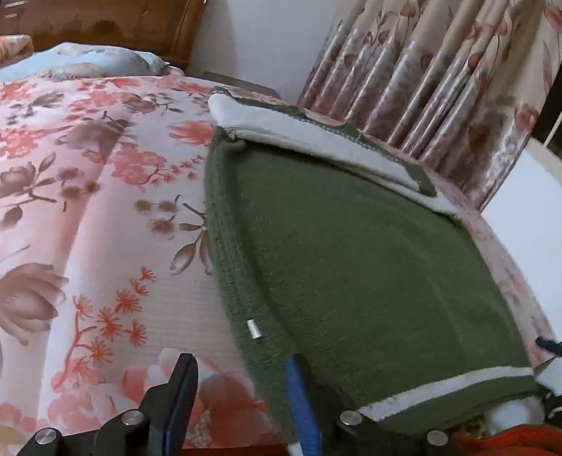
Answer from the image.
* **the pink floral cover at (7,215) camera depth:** 13.3 centimetres.
